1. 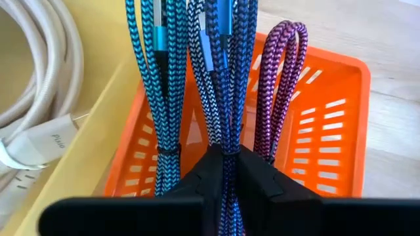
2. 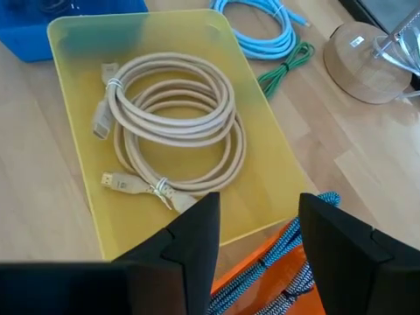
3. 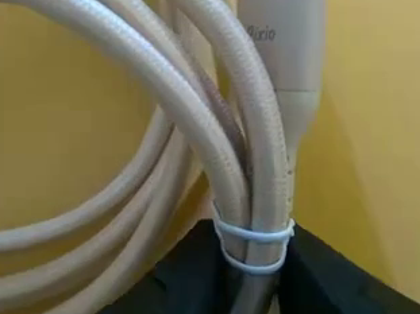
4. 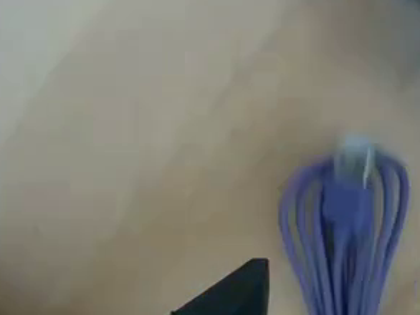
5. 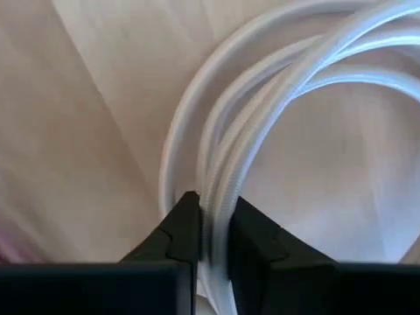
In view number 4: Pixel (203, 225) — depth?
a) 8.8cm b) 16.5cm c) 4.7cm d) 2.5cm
b)
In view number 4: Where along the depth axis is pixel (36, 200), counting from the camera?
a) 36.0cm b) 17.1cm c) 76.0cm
b)
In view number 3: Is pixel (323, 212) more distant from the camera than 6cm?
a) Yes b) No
a)
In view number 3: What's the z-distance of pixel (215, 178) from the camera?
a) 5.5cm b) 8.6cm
b)
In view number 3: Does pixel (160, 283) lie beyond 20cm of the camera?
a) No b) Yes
a)
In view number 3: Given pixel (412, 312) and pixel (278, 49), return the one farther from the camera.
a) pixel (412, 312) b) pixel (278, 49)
b)
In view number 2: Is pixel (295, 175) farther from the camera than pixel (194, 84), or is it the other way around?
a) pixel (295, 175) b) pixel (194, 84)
b)
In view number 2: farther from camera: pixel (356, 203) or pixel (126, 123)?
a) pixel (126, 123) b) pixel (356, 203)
b)
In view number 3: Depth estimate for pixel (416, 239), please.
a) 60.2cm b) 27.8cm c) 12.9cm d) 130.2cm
c)
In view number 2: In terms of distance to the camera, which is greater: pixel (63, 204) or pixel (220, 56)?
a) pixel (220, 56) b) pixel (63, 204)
a)
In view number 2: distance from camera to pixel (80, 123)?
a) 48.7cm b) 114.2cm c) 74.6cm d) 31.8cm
d)
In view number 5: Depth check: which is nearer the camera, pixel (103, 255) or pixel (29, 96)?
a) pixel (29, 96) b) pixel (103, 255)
a)
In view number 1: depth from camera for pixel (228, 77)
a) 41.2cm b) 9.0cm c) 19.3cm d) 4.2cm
b)
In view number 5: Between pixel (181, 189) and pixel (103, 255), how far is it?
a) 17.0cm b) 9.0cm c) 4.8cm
c)
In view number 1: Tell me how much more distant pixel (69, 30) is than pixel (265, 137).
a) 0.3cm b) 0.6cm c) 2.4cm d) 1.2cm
c)
